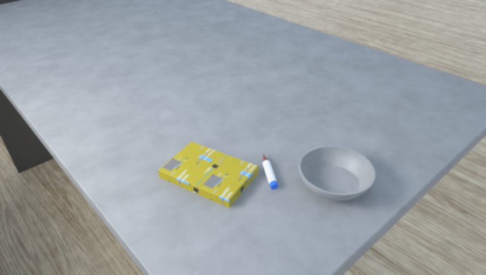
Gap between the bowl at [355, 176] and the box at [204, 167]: 69mm
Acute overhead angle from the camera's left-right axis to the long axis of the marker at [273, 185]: 80°
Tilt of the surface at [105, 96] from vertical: 90°
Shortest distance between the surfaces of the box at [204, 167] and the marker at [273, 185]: 11mm
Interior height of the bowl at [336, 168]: 29mm
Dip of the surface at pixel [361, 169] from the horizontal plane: 56°
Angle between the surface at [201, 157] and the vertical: 90°
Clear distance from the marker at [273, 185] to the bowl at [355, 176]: 40mm
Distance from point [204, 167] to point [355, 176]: 251mm
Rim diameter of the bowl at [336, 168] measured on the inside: 114mm
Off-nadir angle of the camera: 54°
